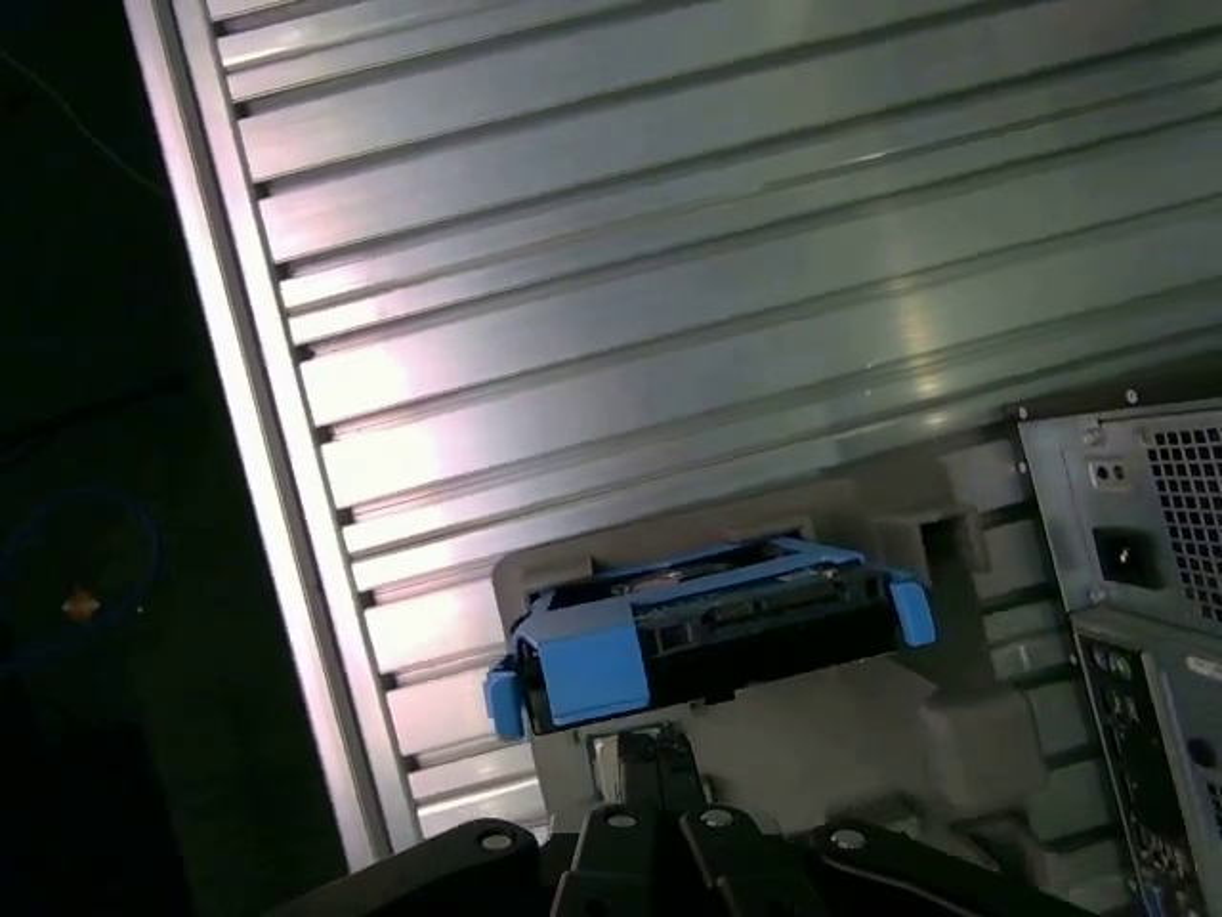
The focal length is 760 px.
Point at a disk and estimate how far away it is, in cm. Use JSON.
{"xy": [707, 619], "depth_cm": 20.0}
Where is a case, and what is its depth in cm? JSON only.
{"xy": [1146, 575], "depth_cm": 30.9}
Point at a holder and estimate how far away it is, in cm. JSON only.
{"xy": [860, 747], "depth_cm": 34.9}
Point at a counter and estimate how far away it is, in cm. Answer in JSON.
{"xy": [669, 287], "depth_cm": 35.7}
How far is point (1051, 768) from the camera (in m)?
0.358
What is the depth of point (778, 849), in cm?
10.2
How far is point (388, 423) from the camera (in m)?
0.356
